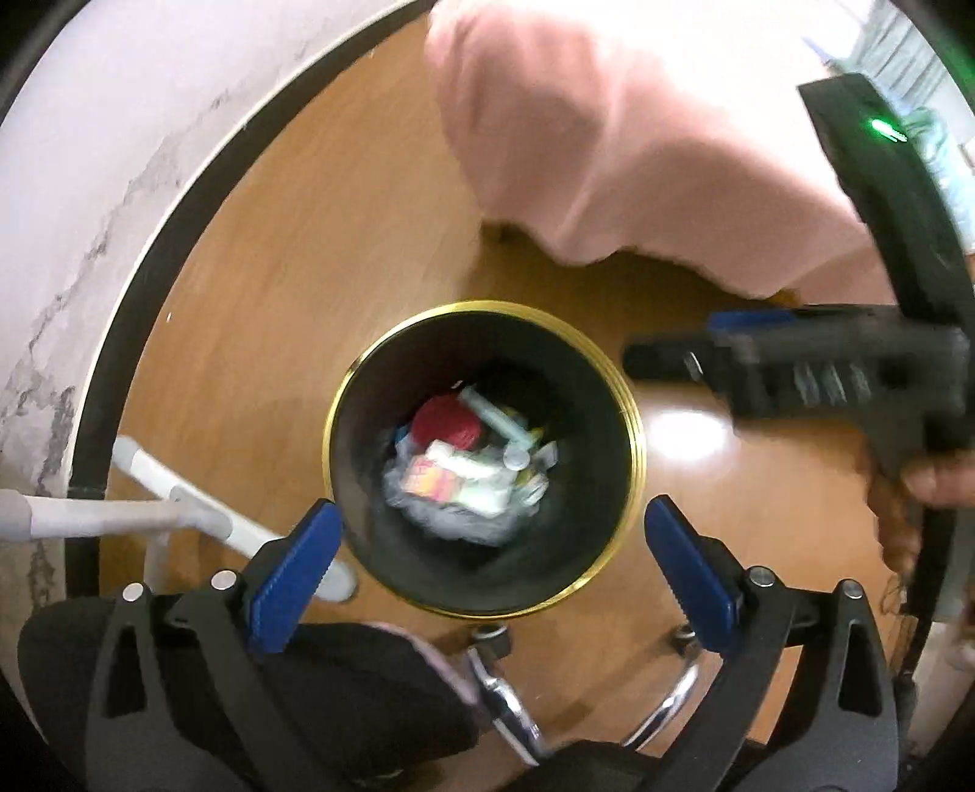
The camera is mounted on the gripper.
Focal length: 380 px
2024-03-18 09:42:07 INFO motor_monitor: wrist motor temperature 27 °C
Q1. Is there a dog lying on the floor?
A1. No, there isn't

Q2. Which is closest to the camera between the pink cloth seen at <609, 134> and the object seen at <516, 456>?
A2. the pink cloth

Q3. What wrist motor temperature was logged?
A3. 27 °C

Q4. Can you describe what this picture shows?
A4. A gripper camera looks down into a round black bin with rubbish in it, standing on a wood-look floor near a pink-draped bed or piece of furniture and a wall with peeling paint.

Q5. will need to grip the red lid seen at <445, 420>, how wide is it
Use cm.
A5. roughly 8.0 centimetres

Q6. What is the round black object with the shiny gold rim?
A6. A trash bin

